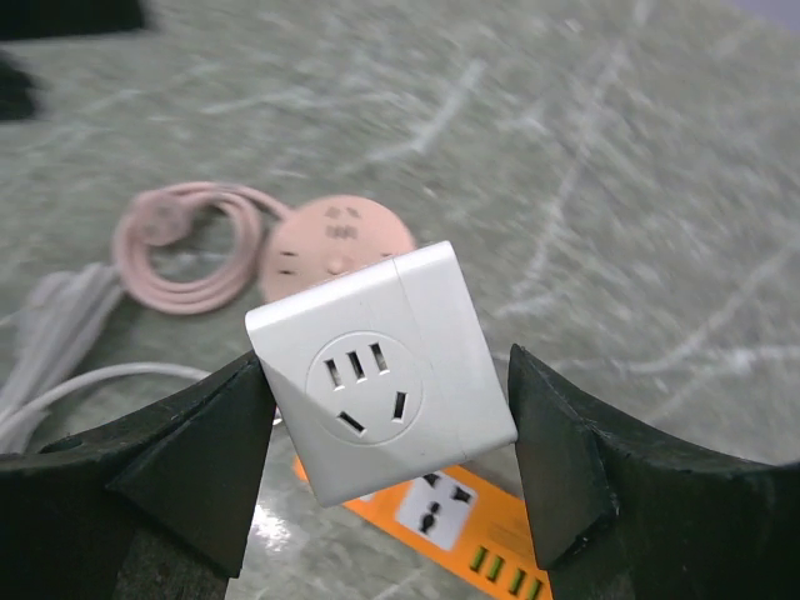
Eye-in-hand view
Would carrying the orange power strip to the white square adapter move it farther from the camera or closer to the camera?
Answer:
closer
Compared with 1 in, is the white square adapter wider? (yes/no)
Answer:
yes
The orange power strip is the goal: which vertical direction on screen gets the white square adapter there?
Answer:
down
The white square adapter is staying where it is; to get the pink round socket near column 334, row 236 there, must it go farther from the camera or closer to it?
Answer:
closer
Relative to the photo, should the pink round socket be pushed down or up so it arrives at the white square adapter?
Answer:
down
